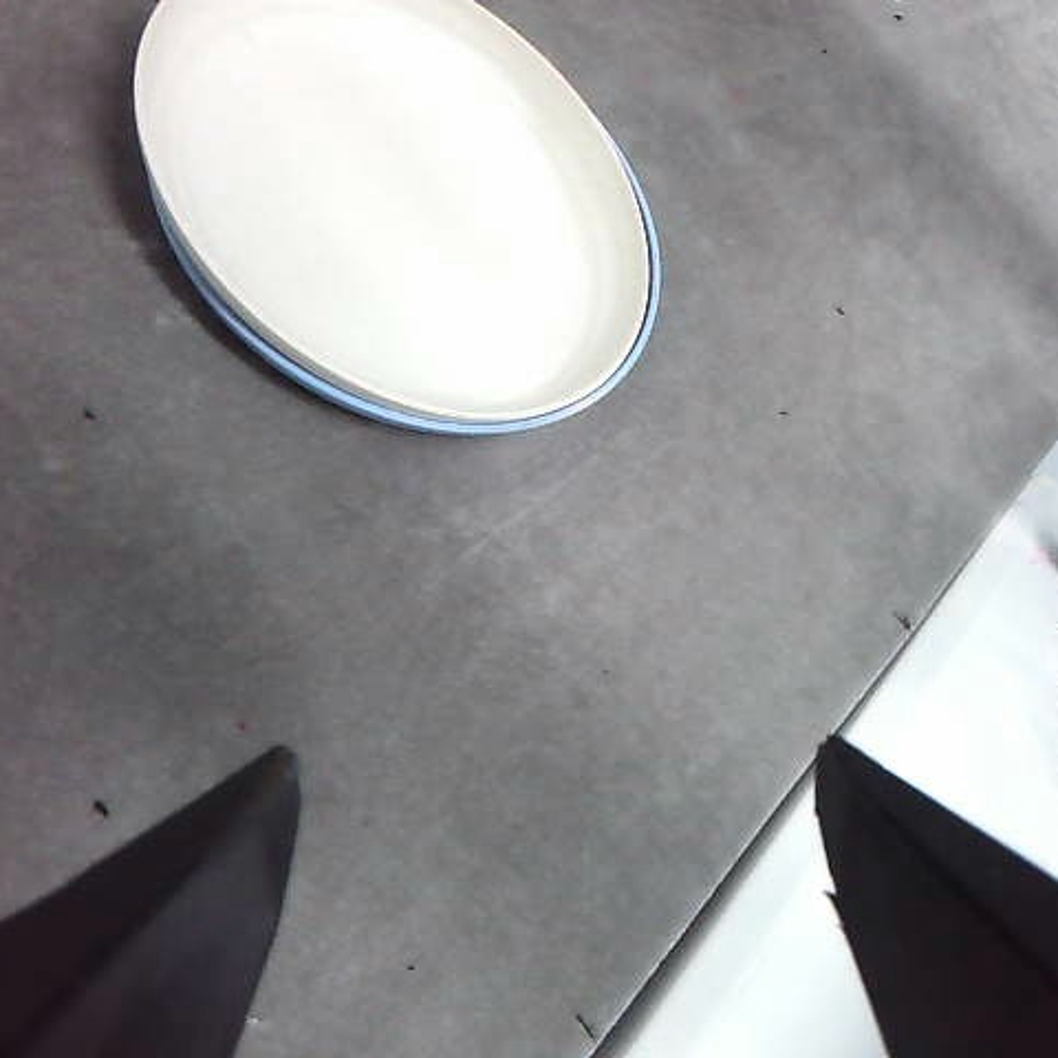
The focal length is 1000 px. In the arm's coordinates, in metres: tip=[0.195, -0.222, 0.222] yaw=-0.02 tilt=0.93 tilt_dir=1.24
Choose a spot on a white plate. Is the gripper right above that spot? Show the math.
White plate: pixel (391, 199)
Going straight down, the gripper lands at: (297, 952)
Gap right in the picture ≈ -0.002 m
Gap up in the picture ≈ 0.273 m
Picture right, in the arm's axes = (cos(yaw), sin(yaw)) = (cos(-0.02), sin(-0.02)) = (1.000, -0.020)
Picture up, in the arm's axes = (-sin(yaw), cos(yaw)) = (0.020, 1.000)
Move = gap right × picture right + gap up × picture up = -0.002 × (1.000, -0.020) + 0.273 × (0.020, 1.000) = (0.003, 0.273) m
Goal = tip + move = (0.195, -0.222) + (0.003, 0.273) = (0.198, 0.051) m
Length of the move = √(0.003² + 0.273²) = 0.273 m
Lined up (within 0.02 m)? 0.273 ≥ 0.02, so no
